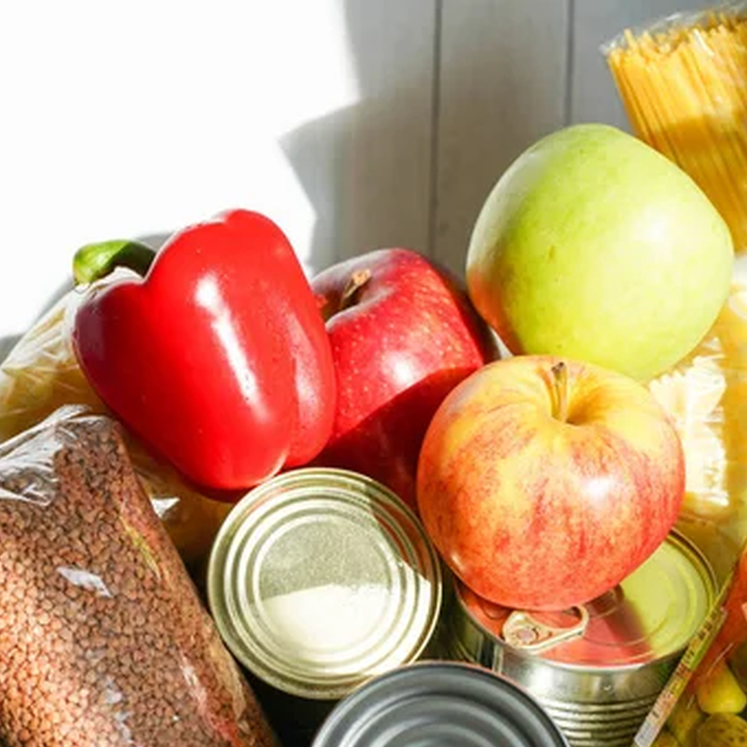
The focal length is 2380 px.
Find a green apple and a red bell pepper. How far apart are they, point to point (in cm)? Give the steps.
Green apple: pixel (598, 253), depth ≈ 76.6 cm
Red bell pepper: pixel (212, 352), depth ≈ 73.8 cm
Offset across the image ≈ 12.9 cm
Depth offset = 76.6 − 73.8 = 2.8 cm
Total distance = √(offset across the image² + depth offset²) = √(12.9² + 2.8²) = 13.2 cm
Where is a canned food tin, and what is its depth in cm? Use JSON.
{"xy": [596, 651], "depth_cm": 72.3}
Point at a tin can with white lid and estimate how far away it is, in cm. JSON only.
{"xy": [321, 592], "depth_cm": 73.4}
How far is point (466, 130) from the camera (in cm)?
92.2
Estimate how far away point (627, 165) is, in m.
0.770
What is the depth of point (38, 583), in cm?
68.8
